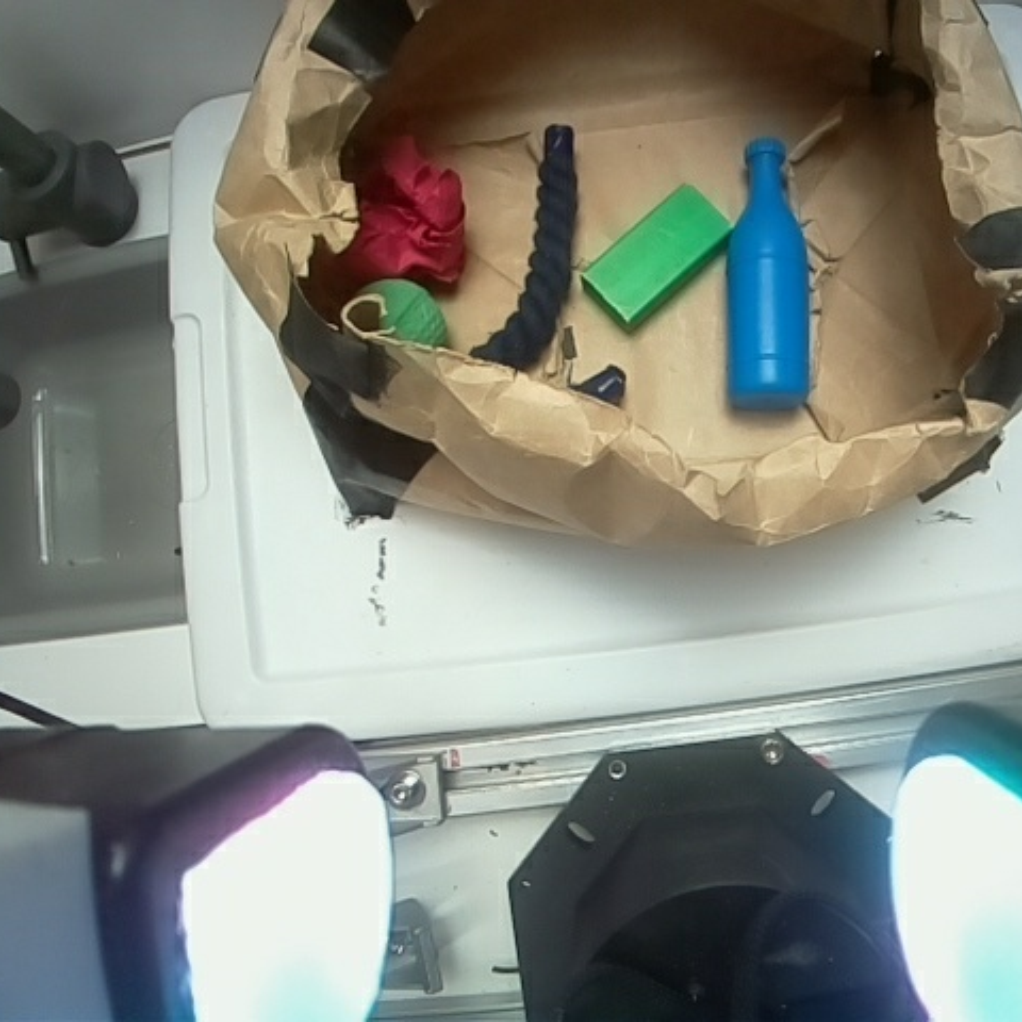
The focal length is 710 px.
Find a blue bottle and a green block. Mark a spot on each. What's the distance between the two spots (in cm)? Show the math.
Blue bottle: at (765, 273), depth ≈ 27.3 cm
Green block: at (658, 256), depth ≈ 28.5 cm
Offset across the image ≈ 4.3 cm
Depth offset = 28.5 - 27.3 = 1.2 cm
Straight-line distance = √(offset across the image² + depth offset²) = √(4.3² + 1.2²) = 4.5 cm
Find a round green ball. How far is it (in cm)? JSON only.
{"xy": [407, 314], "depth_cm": 26.5}
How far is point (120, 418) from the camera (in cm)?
30.9
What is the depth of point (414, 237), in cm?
26.7
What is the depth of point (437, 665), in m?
0.28
